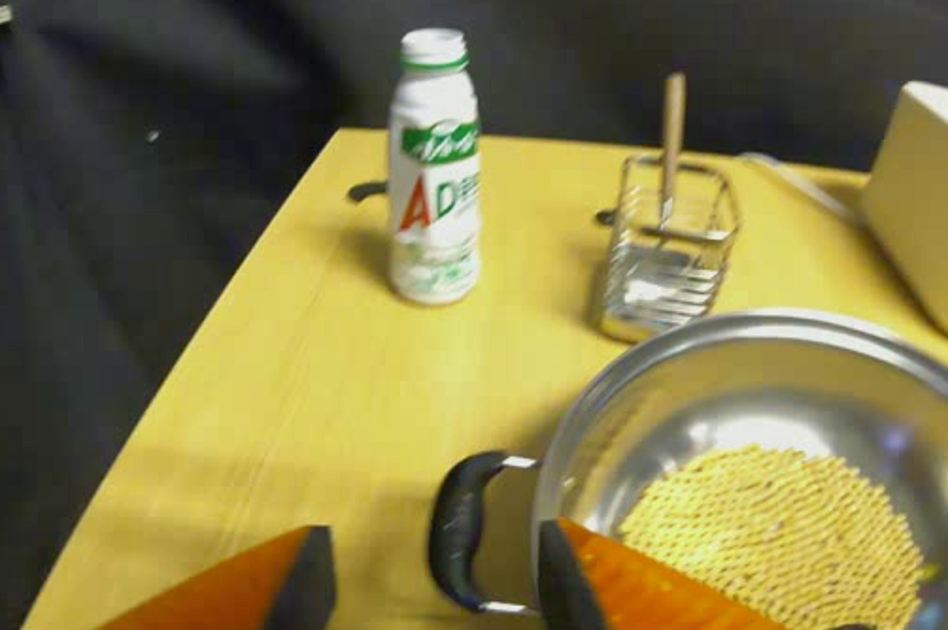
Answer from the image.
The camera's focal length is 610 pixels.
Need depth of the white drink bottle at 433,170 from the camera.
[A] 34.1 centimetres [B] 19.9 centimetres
A
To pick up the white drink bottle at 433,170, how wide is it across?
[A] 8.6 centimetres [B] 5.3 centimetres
B
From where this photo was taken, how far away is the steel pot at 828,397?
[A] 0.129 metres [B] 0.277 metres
B
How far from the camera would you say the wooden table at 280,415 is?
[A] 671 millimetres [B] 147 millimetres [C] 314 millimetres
C
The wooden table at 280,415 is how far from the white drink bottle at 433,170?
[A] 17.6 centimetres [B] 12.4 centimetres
A
